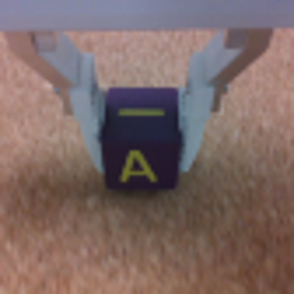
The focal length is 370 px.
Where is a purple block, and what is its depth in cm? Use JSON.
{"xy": [141, 134], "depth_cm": 16.1}
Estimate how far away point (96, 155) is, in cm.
17.7
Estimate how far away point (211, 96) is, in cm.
14.7
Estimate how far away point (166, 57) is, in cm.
25.8
